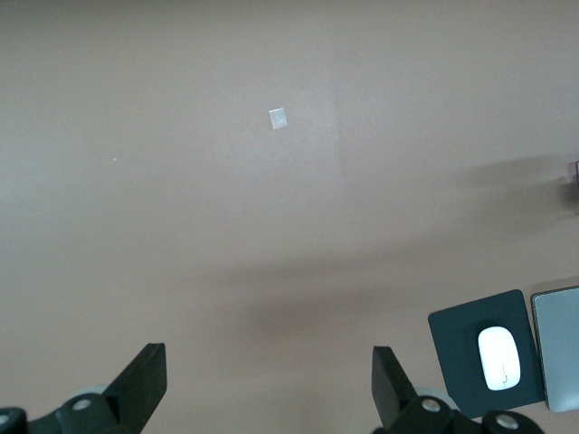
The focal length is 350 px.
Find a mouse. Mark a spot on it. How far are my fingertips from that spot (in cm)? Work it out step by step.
Where the fingertips would meet: pixel (270, 353), depth ≈ 16.4 cm
Mouse: pixel (498, 347), depth ≈ 57.2 cm
Forward = object depth − fingertip depth = 57.2 − 16.4 = 40.8 cm
Right of the fingertips ≈ 34.9 cm
Down from the fingertips ≈ 14.6 cm
Distance = √(forward² + right² + down²) = √(40.8² + 34.9² + 14.6²) = 55.6 cm
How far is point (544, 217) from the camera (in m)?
0.567
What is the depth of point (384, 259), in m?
0.584
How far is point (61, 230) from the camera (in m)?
0.594
